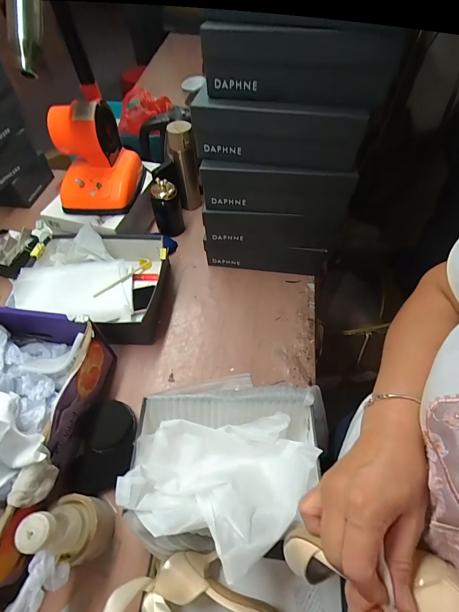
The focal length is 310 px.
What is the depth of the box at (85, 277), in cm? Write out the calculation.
Opposite edges: (12, 285), (166, 285)
Real size ≈ 36.7 cm
Size in pixels = 166 - 12 = 154 px
Distance = focal length · real size / size in pixels = 310 · 36.7 / 154 = 73.9 cm
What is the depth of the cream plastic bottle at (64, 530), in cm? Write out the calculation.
Opposite edges: (15, 530), (114, 530)
Real size ≈ 14.0 cm
Size in pixels = 114 - 15 = 99 px
Distance = focal length · real size / size in pixels = 310 · 14.0 / 99 = 43.8 cm
